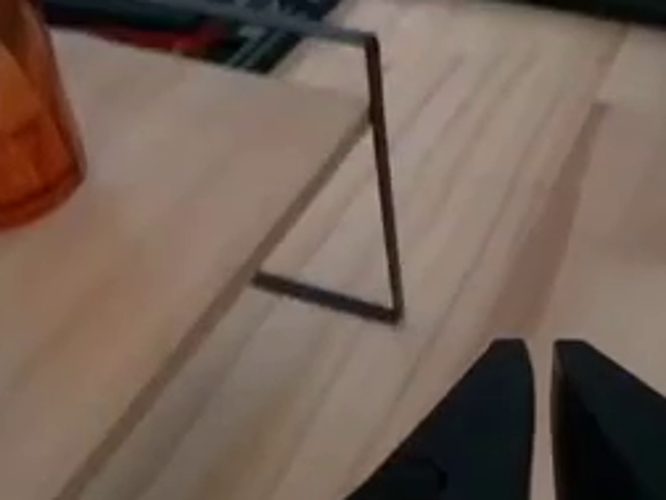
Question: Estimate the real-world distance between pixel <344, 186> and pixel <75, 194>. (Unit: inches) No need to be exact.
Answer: 10 in.

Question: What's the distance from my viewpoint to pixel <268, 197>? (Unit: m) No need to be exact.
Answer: 0.35 m.

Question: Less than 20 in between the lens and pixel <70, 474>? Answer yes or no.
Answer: Yes.

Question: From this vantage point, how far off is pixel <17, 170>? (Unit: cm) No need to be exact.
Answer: 34 cm.

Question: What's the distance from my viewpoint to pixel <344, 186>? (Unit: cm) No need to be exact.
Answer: 58 cm.

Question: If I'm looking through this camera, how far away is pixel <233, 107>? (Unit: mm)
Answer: 392 mm.

